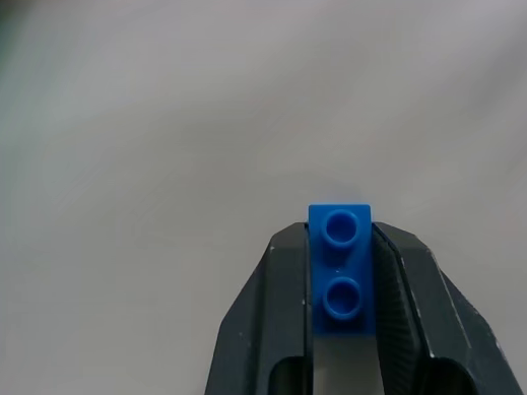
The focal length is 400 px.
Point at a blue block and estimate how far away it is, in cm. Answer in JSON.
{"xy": [338, 225], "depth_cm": 9.3}
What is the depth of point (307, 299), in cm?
6.6
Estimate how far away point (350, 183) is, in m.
0.11
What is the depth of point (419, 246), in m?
0.08
